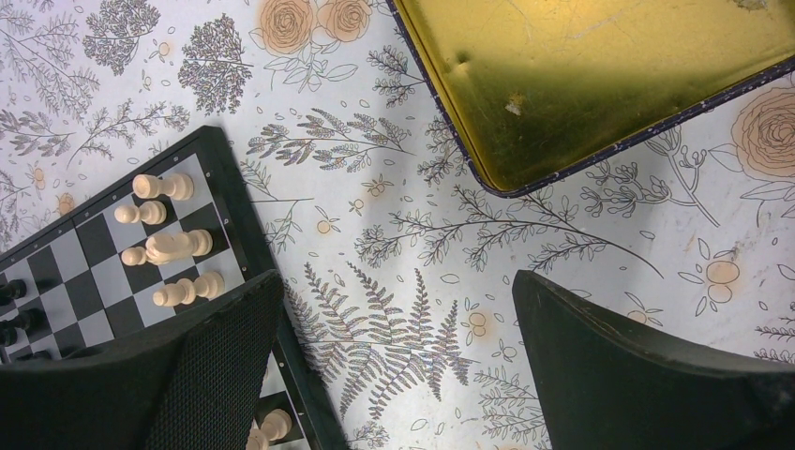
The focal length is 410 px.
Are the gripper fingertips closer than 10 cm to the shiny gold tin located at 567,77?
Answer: no
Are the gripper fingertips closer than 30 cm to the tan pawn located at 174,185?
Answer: yes
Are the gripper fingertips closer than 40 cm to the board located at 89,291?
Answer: yes
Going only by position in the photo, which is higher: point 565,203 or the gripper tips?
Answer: point 565,203
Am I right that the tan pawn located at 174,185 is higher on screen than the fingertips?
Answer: yes
